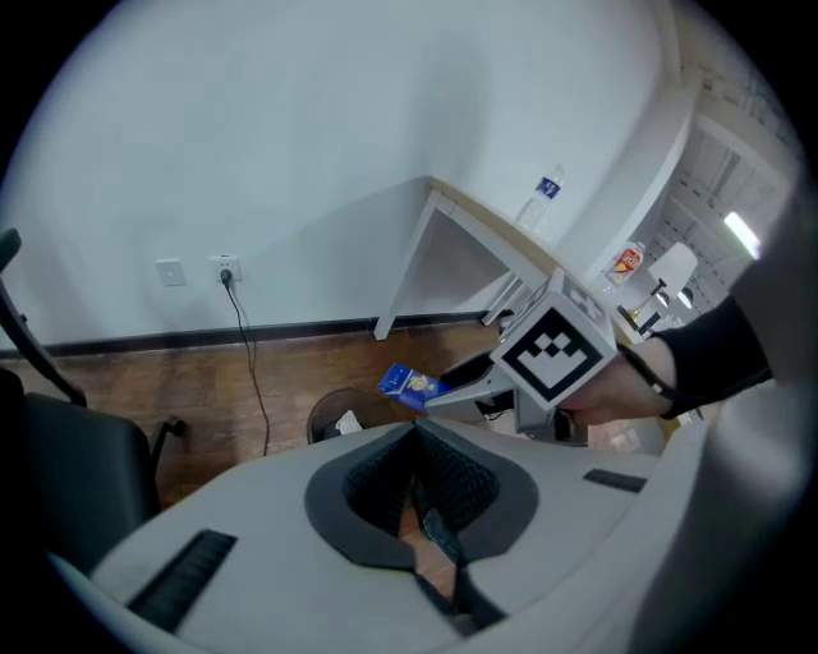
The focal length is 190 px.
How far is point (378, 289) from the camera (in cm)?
78.8
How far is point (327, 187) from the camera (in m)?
0.414
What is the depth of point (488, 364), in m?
0.228
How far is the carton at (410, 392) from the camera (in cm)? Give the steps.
True size: about 4.3 cm
Edges: (405, 404), (421, 373)
Size in the image = sqrt((421 - 405)^2 + (404 - 373)^2) = 35 px
Distance from the camera = focal length * true size / size in the image = 190 * 4.3 / 35 = 23.3 cm
